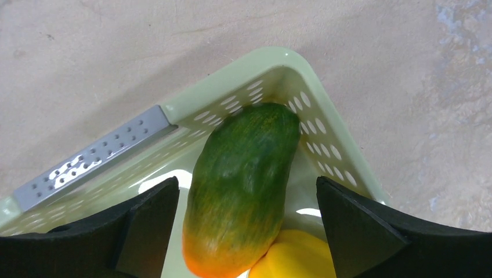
Prompt: Ignoring left and right, is the green basket at x=272, y=75 up or down from the yellow pepper at x=297, y=257 in the picture?
Response: up

Prompt: If the gripper stays put, must the yellow pepper at x=297, y=257 move to the right to align with it? Write 1 for yes and 0 for no.
Response: 0

Prompt: Would translating the green basket at x=272, y=75 in the image's +x direction increase its horizontal distance from the gripper? Write 1 for yes and 0 for no.
Response: 1

